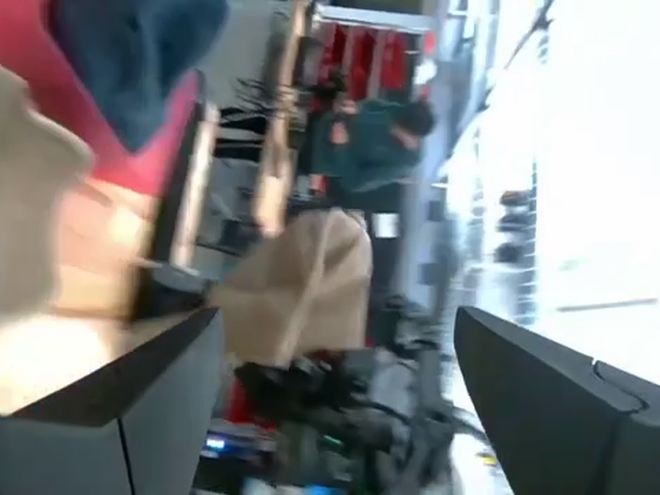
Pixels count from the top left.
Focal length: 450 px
| nearer the camera, the spot at <354, 52> or the spot at <325, 470> | The spot at <325, 470> |
| distance camera to the spot at <277, 123> | 2.1 m |
| depth to the spot at <129, 46> | 0.3 m |
